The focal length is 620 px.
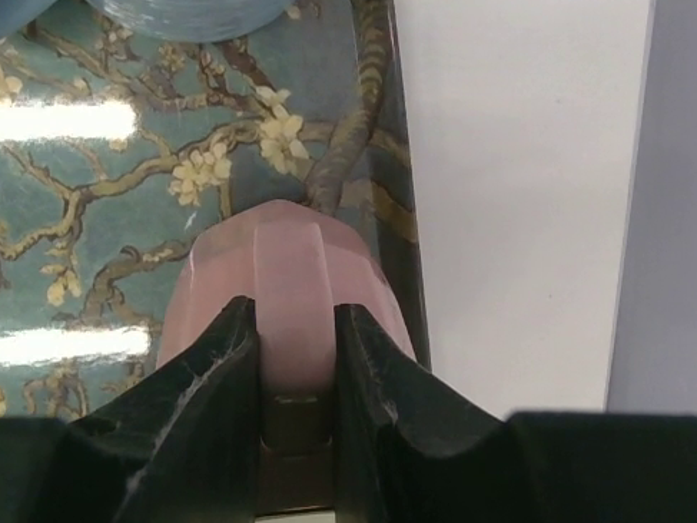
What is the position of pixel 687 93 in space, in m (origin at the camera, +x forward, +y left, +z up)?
(0.278, -0.150, 0.074)

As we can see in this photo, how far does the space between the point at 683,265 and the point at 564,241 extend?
2.48 inches

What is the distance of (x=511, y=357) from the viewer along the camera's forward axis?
0.289 meters

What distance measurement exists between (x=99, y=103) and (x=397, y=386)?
17.5 cm

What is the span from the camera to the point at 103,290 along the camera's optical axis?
0.234 meters

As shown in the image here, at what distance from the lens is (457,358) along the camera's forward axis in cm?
28.1

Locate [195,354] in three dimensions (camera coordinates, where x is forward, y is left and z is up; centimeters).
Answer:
(9.9, 2.5, -1.5)

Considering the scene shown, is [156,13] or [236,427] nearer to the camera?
[236,427]

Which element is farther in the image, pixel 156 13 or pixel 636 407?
pixel 636 407

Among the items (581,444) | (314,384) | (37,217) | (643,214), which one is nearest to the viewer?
(581,444)

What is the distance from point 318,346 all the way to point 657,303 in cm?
24.9

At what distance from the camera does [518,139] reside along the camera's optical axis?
0.857 ft

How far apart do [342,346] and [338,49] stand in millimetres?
151

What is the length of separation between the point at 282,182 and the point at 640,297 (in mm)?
188

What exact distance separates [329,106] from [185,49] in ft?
0.189

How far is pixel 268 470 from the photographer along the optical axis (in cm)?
12.7

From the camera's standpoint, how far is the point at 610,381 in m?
0.333

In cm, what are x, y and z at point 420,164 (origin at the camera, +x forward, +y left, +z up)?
(25.4, -2.9, 4.0)

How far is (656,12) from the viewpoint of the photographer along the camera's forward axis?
26.4 centimetres

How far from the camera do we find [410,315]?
0.259 m

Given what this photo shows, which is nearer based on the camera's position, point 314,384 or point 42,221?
point 314,384

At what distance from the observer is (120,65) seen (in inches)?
8.39

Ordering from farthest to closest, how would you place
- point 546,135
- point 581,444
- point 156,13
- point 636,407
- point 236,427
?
point 636,407
point 546,135
point 156,13
point 236,427
point 581,444
